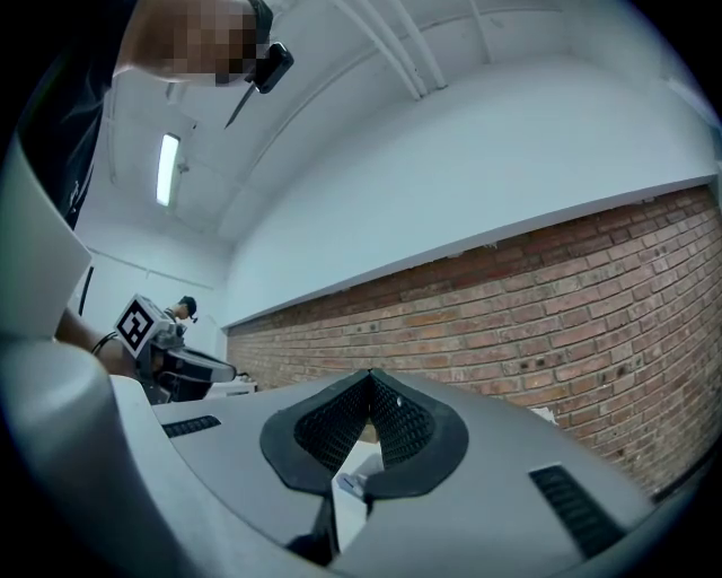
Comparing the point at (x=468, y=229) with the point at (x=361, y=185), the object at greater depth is the point at (x=361, y=185).
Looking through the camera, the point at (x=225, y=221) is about 237.8 cm away.
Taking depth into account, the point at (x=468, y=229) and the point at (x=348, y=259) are 55.2 cm apart.
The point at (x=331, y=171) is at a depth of 123.6 cm.
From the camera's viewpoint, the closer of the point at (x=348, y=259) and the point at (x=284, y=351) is the point at (x=348, y=259).
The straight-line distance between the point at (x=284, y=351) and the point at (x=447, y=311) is 119.4 cm.
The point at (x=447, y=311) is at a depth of 63.2 cm.
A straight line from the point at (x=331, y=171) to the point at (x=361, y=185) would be 52.4 cm long.
